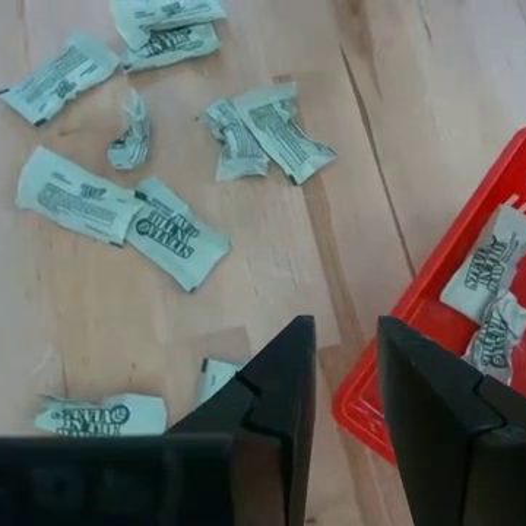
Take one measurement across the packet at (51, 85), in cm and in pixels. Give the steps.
Real span ≈ 5.8 cm
Opposite edges: (19, 111), (103, 46)
Apparent span = √((103 - 19)² + (111 - 46)²) = 106 px
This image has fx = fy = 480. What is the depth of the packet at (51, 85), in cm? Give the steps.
Distance = focal length × real span / apparent span = 480 × 5.8 / 106 = 26.3 cm
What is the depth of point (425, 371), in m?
0.080
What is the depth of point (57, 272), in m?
0.234
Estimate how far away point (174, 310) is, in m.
0.233
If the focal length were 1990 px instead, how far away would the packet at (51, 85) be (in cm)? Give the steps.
Distance = focal length × real span / apparent span = 1990 × 5.8 / 106 = 108.9 cm
